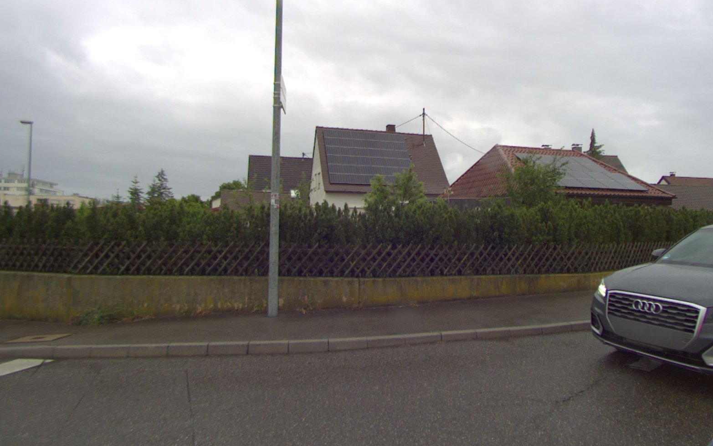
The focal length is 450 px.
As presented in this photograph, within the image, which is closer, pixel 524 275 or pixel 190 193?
pixel 524 275

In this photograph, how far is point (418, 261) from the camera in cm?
815

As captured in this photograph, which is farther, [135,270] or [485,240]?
[485,240]

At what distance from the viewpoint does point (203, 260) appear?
791cm

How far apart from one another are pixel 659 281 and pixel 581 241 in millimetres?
5536

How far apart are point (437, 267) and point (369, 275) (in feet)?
4.81

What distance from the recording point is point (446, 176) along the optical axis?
3308 centimetres

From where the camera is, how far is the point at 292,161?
53.8 metres

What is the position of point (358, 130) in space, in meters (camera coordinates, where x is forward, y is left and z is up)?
(34.00, -0.19, 6.71)

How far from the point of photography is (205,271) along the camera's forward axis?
26.8 feet

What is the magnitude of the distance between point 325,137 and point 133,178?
18.5 m

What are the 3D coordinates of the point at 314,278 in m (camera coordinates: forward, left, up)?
(7.80, 0.72, -0.92)

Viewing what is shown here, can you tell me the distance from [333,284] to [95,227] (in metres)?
4.33

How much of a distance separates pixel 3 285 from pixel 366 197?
820 cm

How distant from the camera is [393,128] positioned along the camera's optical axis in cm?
3526

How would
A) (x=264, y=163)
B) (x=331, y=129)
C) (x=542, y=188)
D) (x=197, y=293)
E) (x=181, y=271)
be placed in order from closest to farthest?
1. (x=197, y=293)
2. (x=181, y=271)
3. (x=542, y=188)
4. (x=331, y=129)
5. (x=264, y=163)

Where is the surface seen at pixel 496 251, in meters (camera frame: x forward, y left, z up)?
(8.72, -2.73, -0.53)

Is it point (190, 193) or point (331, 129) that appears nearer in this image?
point (331, 129)

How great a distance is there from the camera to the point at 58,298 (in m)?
7.97

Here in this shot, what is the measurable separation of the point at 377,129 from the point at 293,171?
65.7ft

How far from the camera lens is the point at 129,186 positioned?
3927cm

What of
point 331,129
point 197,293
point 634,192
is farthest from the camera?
point 331,129

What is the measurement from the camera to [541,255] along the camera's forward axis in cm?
913
